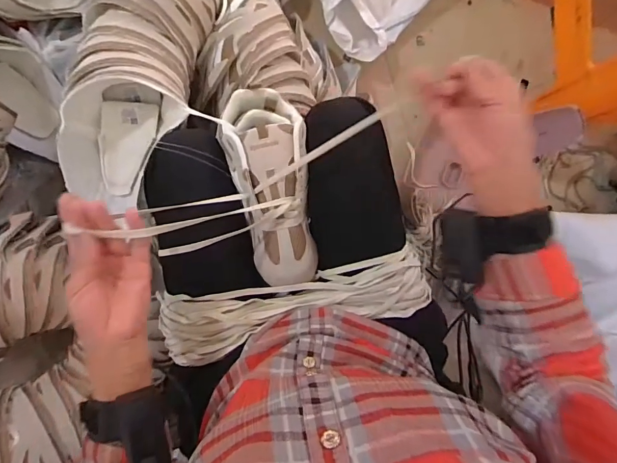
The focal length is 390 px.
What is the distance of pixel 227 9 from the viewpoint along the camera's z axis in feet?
1.850

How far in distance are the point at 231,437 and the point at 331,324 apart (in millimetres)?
201

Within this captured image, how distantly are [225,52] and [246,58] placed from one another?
1.44 inches

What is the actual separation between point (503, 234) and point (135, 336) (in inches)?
13.79

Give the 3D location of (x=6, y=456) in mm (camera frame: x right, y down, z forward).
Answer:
(-410, 304, 511)

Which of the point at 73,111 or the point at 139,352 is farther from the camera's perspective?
the point at 73,111

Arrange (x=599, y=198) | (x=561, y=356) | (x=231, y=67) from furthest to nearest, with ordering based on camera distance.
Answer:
(x=599, y=198) > (x=231, y=67) > (x=561, y=356)

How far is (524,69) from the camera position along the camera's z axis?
92.9cm

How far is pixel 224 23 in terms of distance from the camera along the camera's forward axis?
57.4cm

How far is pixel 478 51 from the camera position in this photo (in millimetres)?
959

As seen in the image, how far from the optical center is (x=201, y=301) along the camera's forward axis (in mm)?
480

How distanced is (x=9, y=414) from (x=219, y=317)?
1.193 ft

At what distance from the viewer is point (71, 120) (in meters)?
0.510

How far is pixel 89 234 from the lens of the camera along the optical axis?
349 mm

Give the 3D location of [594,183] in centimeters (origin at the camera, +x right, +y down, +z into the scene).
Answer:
(69.2, -11.6, 99.5)

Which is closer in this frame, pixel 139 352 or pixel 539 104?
pixel 139 352

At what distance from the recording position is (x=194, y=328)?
46.3 centimetres

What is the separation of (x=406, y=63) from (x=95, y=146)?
701 mm

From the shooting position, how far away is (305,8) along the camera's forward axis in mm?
863

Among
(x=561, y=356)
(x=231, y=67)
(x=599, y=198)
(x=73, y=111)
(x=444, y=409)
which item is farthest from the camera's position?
(x=599, y=198)

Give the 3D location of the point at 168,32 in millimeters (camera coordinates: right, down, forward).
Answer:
(-195, -275, 534)

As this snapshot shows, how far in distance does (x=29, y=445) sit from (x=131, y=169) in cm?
41.2

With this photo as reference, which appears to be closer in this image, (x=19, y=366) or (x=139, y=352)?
(x=139, y=352)
